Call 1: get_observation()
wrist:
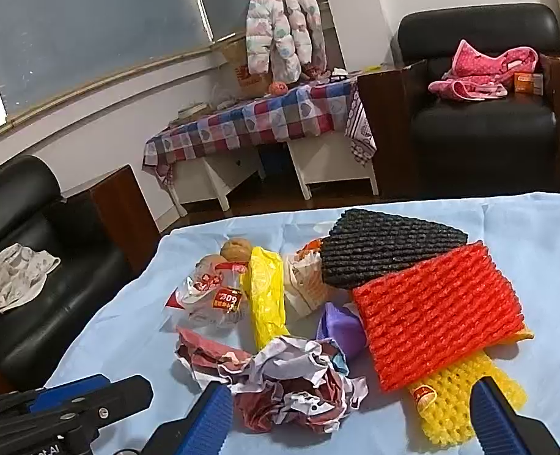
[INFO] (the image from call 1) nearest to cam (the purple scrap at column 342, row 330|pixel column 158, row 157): purple scrap at column 342, row 330
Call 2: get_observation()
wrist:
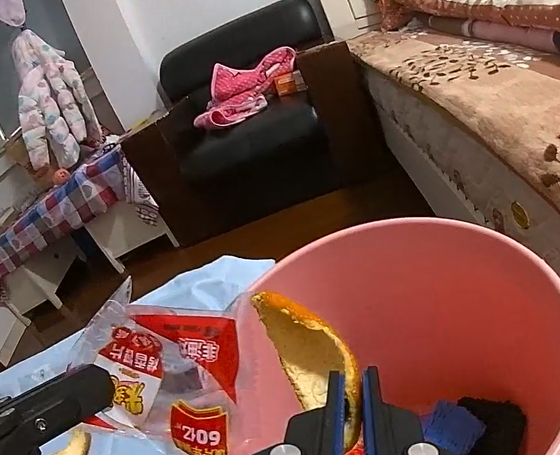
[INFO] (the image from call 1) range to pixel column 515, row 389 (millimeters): 154
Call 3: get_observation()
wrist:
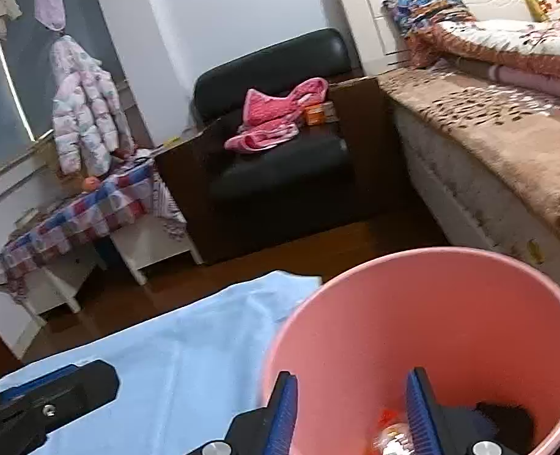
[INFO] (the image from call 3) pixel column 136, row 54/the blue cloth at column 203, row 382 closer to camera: blue cloth at column 203, row 382
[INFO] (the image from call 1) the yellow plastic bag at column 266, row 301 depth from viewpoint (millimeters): 265
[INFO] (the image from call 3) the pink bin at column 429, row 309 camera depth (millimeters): 312
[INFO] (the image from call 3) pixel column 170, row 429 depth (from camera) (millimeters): 289
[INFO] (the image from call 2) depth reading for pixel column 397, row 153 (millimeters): 1185
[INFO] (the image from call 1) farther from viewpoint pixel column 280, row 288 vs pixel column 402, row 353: pixel column 280, row 288
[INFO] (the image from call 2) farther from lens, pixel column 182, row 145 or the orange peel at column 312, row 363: pixel column 182, row 145
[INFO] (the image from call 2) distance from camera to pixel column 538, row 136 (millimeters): 331
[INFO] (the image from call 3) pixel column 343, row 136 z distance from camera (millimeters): 1329
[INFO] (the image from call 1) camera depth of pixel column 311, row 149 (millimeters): 1680
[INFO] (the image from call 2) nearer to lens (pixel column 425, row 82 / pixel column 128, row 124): pixel column 425, row 82
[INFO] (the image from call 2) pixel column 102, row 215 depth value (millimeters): 1573
